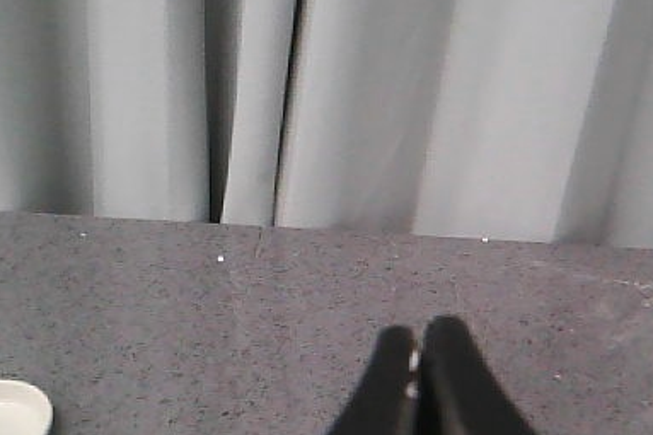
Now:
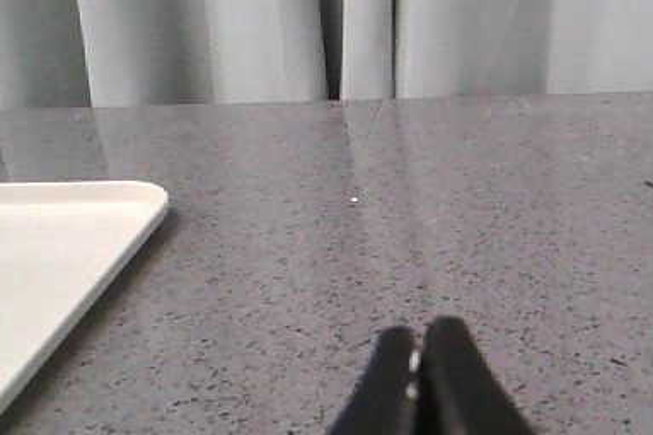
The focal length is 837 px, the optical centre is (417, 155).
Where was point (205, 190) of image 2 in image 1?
[85, 372]
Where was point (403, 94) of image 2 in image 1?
[282, 223]
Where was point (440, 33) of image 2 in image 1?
[323, 173]
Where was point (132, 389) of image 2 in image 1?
out of view
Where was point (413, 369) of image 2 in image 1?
on the gripper
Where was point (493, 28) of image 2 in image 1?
[373, 166]
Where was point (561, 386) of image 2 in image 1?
out of view
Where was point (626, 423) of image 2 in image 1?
out of view
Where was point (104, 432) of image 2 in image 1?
out of view
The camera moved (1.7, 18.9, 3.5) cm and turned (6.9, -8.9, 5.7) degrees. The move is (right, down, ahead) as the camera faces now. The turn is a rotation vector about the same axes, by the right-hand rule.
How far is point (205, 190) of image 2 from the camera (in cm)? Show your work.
Match in image 1: (85, 372)
Lens distortion: small
With the camera's turn undone = (85, 372) rotated by (-6.9, 8.9, -5.7) degrees = (245, 497)
Shift in y = 497 - 190 = 307 px
Pixels from centre = 497 - 155 = 342 px
Depth = (focal length · move down - pixels from centre · move ahead) / shift = (837 · 18.9 - 342 · 3.5) / 307 = (15819.3 - 1197) / 307 = 14622.3 / 307 = 47.6 cm
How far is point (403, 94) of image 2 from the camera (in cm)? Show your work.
Match in image 1: (282, 223)
Lens distortion: small
With the camera's turn undone = (282, 223) rotated by (-6.9, 8.9, -5.7) degrees = (424, 331)
Shift in y = 331 - 94 = 237 px
Pixels from centre = 331 - 155 = 176 px
Depth = (focal length · move down - pixels from centre · move ahead) / shift = (837 · 18.9 - 176 · 3.5) / 237 = (15819.3 - 616) / 237 = 15203.3 / 237 = 64.1 cm
